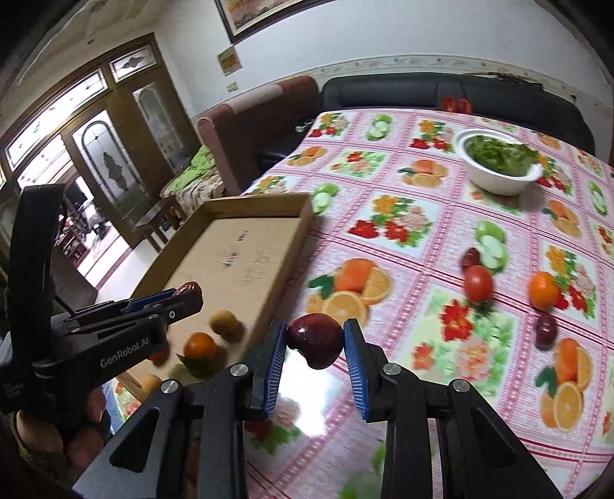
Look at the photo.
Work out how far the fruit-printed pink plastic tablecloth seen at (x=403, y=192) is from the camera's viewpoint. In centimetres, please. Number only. 30.5
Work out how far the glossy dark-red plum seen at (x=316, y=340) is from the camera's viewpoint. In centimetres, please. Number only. 10.9
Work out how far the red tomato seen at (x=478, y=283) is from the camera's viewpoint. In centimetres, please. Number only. 16.2
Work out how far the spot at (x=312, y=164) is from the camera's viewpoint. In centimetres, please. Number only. 42.7
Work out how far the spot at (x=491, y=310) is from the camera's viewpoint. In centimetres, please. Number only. 16.7
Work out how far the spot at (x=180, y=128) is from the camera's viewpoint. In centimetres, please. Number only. 244.4
